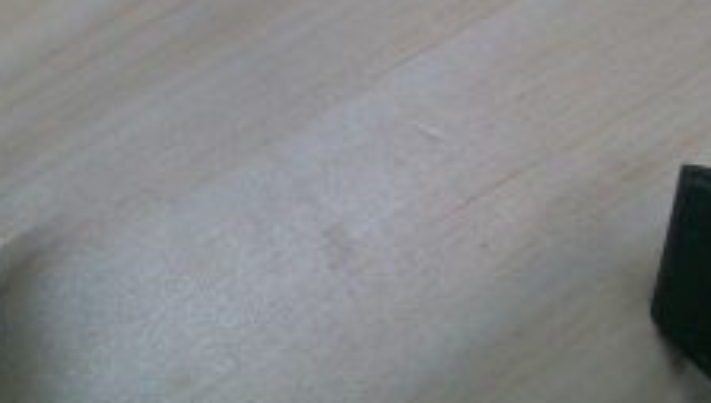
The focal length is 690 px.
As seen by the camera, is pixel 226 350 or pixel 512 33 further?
pixel 512 33

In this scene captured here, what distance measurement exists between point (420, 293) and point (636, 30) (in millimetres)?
63

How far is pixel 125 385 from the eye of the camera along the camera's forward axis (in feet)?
0.296

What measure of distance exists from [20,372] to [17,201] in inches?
1.06

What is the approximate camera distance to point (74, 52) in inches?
4.33

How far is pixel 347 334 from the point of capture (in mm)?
98

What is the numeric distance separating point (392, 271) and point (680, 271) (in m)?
0.036

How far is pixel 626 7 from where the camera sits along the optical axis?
0.126m

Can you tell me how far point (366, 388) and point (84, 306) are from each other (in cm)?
4.0

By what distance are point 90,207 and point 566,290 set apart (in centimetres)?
7.0

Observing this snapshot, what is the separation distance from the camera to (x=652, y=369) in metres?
0.099

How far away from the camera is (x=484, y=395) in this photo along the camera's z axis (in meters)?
0.098

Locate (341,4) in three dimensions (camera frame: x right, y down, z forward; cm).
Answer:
(-0.3, -3.5, 12.1)

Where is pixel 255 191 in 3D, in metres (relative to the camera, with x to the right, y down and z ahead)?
(-0.015, -0.001, 0.105)

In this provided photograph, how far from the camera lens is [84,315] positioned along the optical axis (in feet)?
0.300

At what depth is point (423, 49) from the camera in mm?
119

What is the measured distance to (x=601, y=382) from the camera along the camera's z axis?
101 mm

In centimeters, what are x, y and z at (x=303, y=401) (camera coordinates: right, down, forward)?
(-0.7, 2.6, 9.4)

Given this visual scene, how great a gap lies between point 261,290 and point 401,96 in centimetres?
4.0
